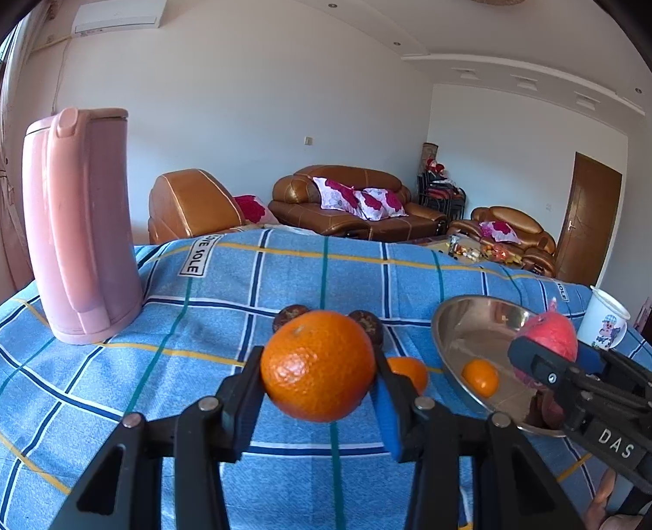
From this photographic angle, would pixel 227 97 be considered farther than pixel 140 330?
Yes

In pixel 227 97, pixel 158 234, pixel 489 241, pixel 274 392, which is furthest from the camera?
pixel 489 241

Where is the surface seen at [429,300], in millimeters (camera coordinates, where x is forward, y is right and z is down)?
(319, 133, 43)

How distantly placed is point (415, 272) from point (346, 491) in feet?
0.891

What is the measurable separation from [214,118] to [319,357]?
2.479 metres

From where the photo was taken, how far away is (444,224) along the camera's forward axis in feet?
11.200

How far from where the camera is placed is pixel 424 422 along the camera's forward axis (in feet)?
0.216

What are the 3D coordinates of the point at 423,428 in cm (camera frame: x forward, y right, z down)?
(6.5, 3.0, 4.8)

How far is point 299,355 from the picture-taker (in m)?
0.089

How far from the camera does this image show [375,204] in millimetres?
2674

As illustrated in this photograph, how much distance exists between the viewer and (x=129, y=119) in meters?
1.435

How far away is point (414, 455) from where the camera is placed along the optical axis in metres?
0.059

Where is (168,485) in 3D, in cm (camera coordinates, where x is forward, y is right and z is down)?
(9.3, -9.2, 12.6)

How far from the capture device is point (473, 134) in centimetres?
349.3

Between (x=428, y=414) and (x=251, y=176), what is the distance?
2.616 metres

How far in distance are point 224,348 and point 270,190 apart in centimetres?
256.3

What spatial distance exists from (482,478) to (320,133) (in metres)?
3.110

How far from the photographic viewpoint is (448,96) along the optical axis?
359.9 cm

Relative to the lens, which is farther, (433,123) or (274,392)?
(433,123)

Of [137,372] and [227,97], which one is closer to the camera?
[137,372]

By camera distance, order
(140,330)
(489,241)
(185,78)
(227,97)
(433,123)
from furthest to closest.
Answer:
(433,123) > (489,241) > (227,97) > (185,78) > (140,330)

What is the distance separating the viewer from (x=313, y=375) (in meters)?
0.085

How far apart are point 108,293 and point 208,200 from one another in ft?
3.301
